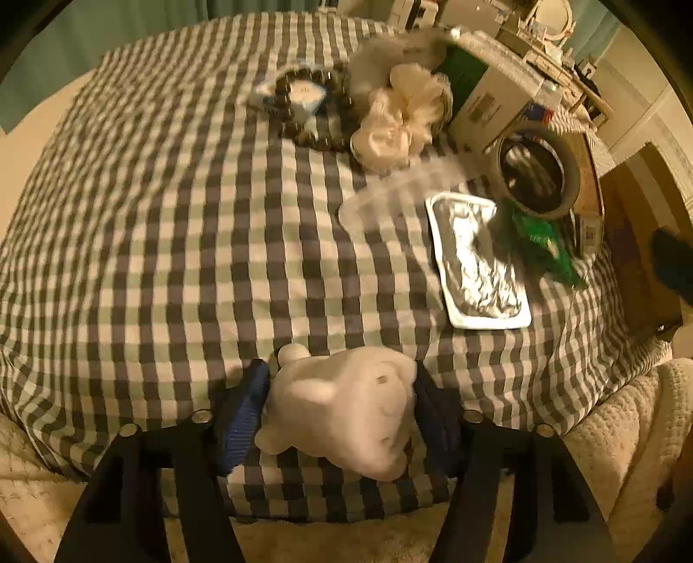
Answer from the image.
The estimated depth of the spot at 212,303 from the camera is 111 millimetres.
The estimated depth of the spot at 293,519 from the camera is 87 millimetres.
The estimated depth of the spot at 173,131 from the camera is 133 millimetres.
The estimated depth of the spot at 273,116 from the camera is 145 millimetres.
The estimated depth of the spot at 493,403 from the camera is 115 millimetres.
The estimated depth of the spot at 200,309 from the camera is 110 millimetres.
The z-distance from the camera to the spot at 157,426 is 90 millimetres.
